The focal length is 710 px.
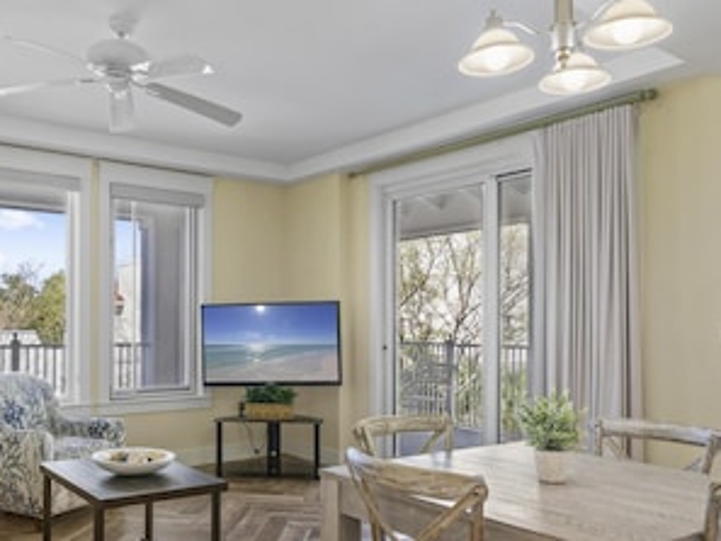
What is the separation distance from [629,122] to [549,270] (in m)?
0.92

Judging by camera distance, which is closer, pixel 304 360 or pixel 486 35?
pixel 486 35

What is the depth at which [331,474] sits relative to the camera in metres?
2.22

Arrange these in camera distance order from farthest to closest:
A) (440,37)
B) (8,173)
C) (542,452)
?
(8,173) → (440,37) → (542,452)

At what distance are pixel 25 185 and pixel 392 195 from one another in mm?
2813

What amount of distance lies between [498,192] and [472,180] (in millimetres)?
252

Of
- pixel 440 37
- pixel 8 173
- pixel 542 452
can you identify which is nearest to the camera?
pixel 542 452

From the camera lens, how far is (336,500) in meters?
2.17

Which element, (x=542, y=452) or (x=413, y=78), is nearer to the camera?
(x=542, y=452)

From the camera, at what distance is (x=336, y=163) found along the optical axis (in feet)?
19.2

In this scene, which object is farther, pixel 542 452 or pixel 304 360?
pixel 304 360

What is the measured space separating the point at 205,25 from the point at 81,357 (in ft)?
9.55

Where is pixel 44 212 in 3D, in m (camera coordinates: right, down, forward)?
(-2.39, -0.43, 5.19)

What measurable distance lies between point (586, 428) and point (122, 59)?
3.05 metres

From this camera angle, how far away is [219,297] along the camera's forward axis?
19.8 ft

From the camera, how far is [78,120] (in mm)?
4822

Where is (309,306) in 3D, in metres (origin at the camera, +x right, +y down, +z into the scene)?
(-0.44, 0.31, 5.75)

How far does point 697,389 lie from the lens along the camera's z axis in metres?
3.80

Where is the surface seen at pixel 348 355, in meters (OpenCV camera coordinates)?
(-0.12, 0.73, 5.95)

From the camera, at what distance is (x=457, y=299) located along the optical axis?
537 cm

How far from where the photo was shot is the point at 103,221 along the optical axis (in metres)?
5.37

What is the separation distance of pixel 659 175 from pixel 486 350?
5.16 ft

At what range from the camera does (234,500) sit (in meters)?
4.64
